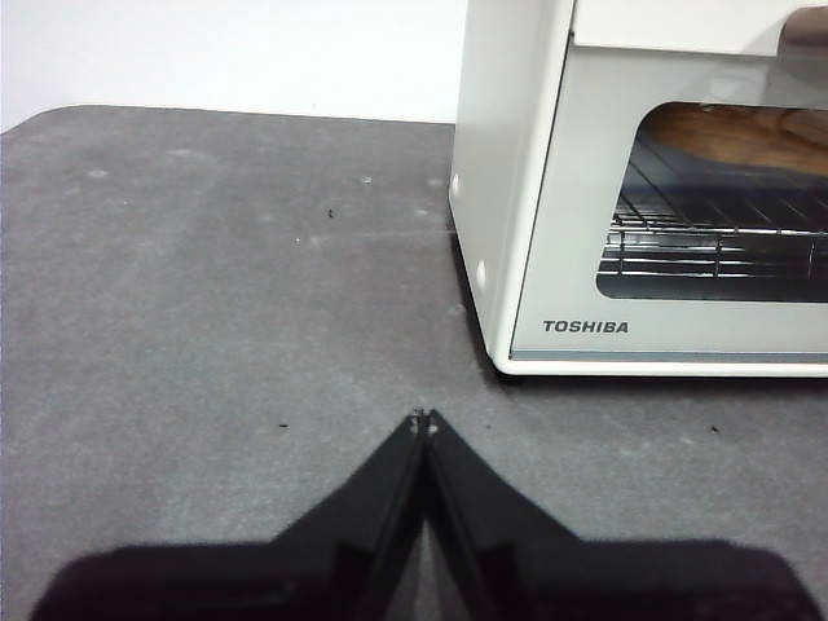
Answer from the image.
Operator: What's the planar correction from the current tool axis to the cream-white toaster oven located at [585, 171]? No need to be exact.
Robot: It needs 6 cm right and 4 cm up.
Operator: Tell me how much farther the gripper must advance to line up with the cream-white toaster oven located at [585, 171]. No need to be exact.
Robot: About 13 cm, forward only.
